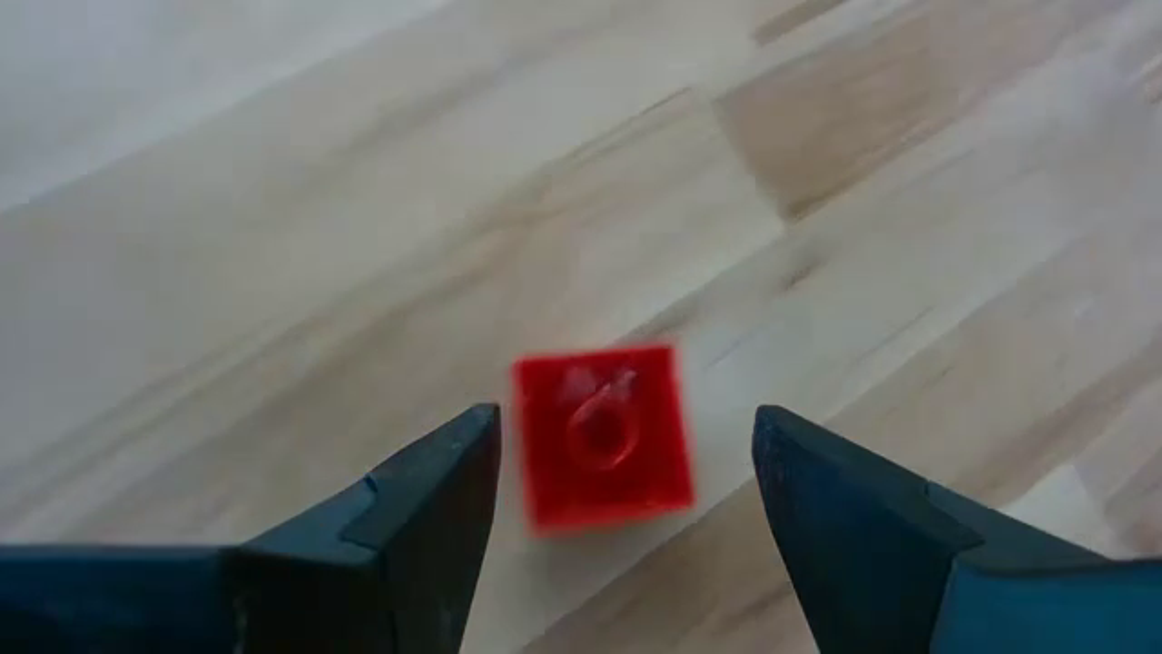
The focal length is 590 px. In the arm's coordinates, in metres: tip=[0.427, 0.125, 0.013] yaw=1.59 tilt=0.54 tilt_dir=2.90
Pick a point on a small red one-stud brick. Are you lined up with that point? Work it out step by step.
Small red one-stud brick: pixel (603, 442)
Spot straight below the gripper: (631, 435)
Offset right in the image ~ -0.005 m
Offset up in the image ~ -0.002 m
Image right, in the arm's axes = (cos(yaw), sin(yaw)) = (cos(1.59), sin(1.59)) = (-0.019, 1.000)
Image up, in the arm's axes = (-sin(yaw), cos(yaw)) = (-1.000, -0.019)
Move = offset right * image right + offset up * image up = -0.005 * (-0.019, 1.000) + (-0.002) * (-1.000, -0.019) = (0.002, -0.005) m
Target = tip + move = (0.427, 0.125) + (0.002, -0.005) = (0.429, 0.120) m
Distance to move = sqrt(0.002**2 + (-0.005)**2) = 0.005 m
Lined up (within 0.02 m)? 0.005 < 0.02, so yes
